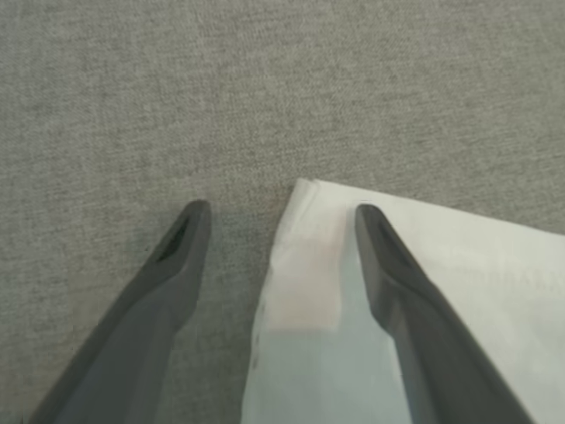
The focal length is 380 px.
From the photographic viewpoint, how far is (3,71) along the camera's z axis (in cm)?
10.9

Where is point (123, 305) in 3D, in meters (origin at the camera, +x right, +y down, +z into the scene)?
(-0.030, 0.018, 0.072)

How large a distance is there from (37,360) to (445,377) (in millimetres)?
100

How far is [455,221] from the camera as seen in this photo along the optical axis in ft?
0.38

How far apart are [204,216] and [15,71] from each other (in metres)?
0.08

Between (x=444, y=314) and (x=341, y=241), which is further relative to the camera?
(x=341, y=241)

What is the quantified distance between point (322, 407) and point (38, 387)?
0.253 ft

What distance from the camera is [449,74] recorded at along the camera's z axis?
0.12 m

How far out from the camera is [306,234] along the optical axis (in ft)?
0.36

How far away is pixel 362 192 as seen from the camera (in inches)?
4.50

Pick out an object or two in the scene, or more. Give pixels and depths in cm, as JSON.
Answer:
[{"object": "white sleeve", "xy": [513, 316], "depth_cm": 11.3}]

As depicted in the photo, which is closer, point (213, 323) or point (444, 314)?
point (444, 314)

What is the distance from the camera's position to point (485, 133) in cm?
12.2

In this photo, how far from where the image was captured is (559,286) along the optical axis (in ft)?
0.38

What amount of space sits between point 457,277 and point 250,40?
9.7cm

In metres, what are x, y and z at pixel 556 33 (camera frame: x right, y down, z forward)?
(0.099, -0.064, 0.132)

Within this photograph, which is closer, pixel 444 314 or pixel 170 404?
pixel 444 314

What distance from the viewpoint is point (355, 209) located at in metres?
0.11
